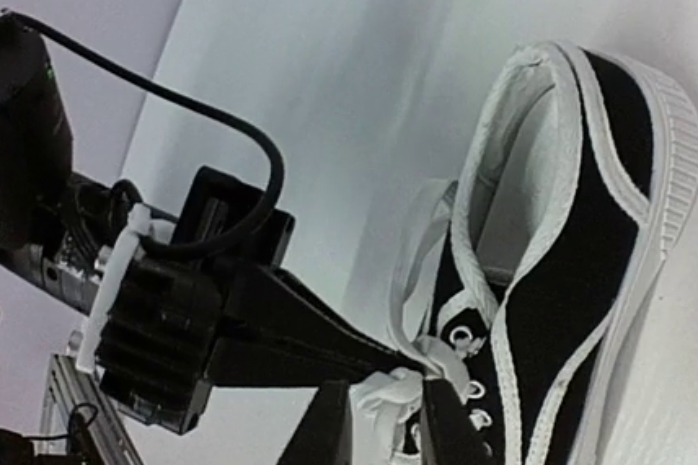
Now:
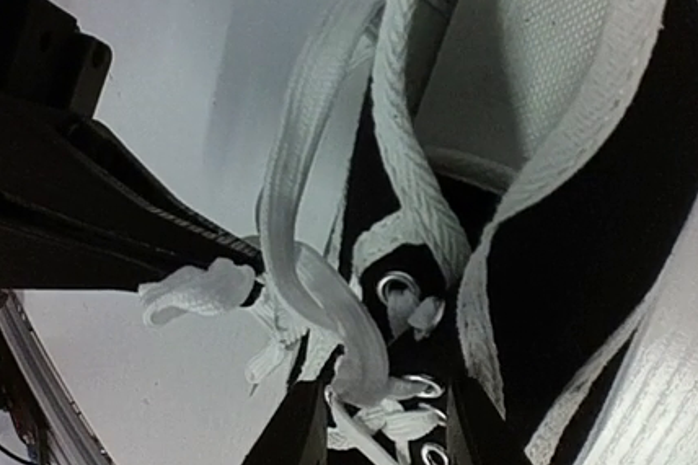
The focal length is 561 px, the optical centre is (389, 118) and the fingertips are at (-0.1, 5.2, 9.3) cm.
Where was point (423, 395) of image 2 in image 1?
[473, 396]
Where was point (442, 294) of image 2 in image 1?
[484, 334]
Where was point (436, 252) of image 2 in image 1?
[482, 313]
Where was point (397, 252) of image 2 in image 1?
[461, 313]
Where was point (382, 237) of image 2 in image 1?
[454, 305]
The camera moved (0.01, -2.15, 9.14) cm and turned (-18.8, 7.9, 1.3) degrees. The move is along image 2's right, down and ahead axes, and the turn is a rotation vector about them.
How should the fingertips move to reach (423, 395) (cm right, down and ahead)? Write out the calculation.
Same point in image 1: (473, 396)
Lens distortion: too large to triangulate
Estimated depth ~ 11.0 cm
Right of the camera ~ 0.7 cm
Down from the camera ~ 5.9 cm
From the fingertips = (right, down, depth) - fingertips = (0.7, 5.9, 11.0) - (-0.1, 5.2, 9.3) = (0.8, 0.7, 1.7) cm
Is that point where the fingertips would close? maybe
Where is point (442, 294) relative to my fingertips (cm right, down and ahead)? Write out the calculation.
Same point in image 1: (484, 334)
Lens distortion: too large to triangulate
Estimated depth ~ 10.3 cm
Right of the camera = (x - centre x) * depth / focal length = (442 - 389) * 10.3 / 561 = 1.0 cm
Down from the camera = (y - centre y) * depth / focal length = (294 - 118) * 10.3 / 561 = 3.2 cm
From the fingertips = (right, down, depth) - fingertips = (1.0, 3.2, 10.3) - (-0.1, 5.2, 9.3) = (1.1, -2.0, 1.0) cm
Is that point where the fingertips would close? no
